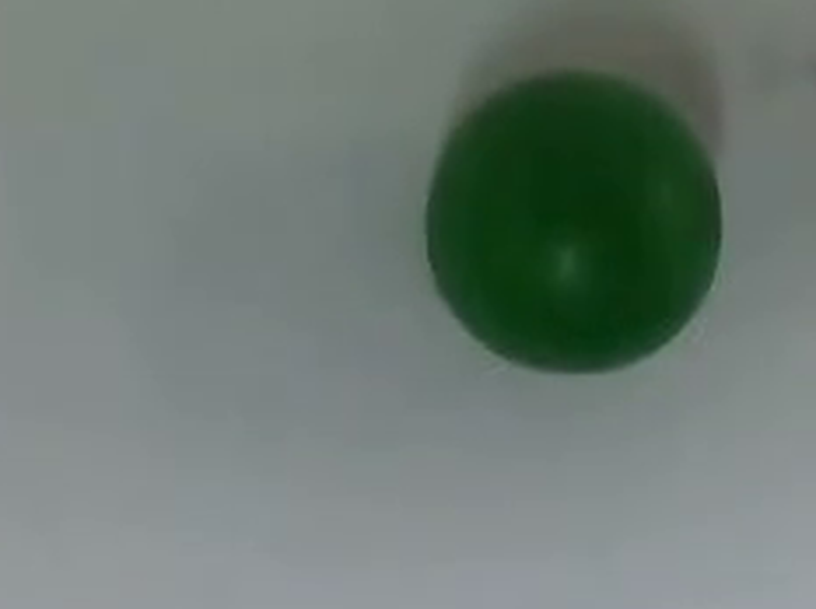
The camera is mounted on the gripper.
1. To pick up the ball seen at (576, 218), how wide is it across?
The physical width of the ball seen at (576, 218) comes out to 4.3 cm.
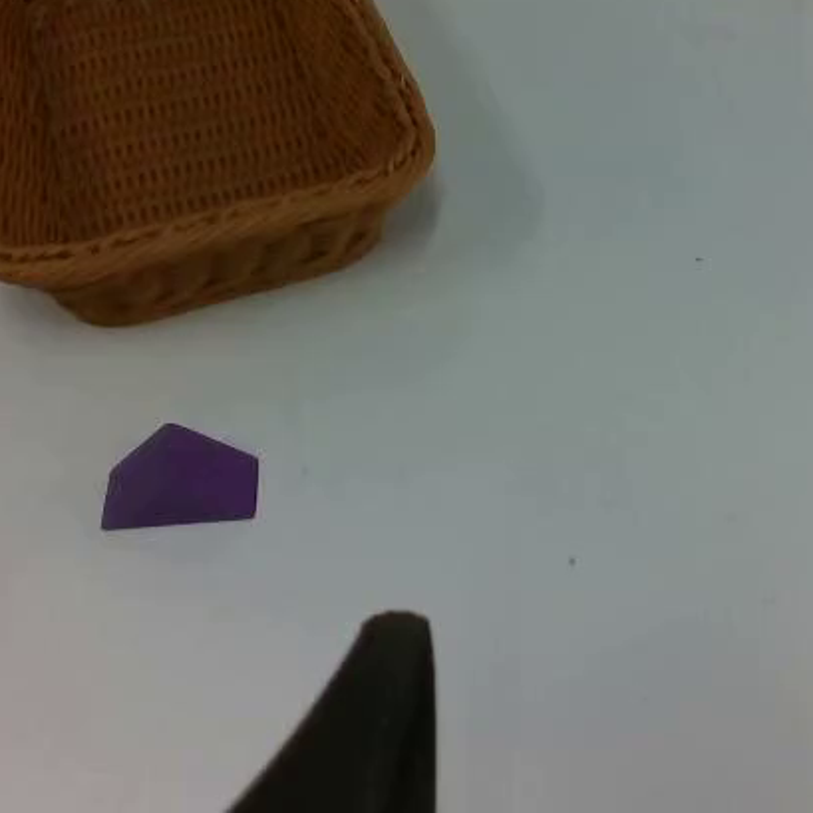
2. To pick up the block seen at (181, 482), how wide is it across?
The physical width of the block seen at (181, 482) comes out to 5.9 cm.
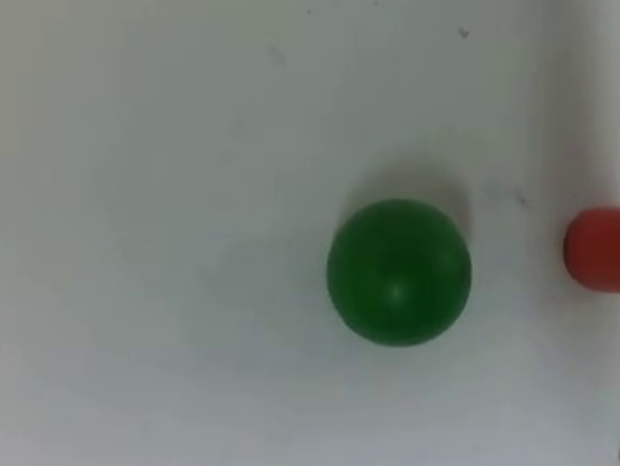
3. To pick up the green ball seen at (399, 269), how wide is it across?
The physical width of the green ball seen at (399, 269) comes out to 4.3 cm.
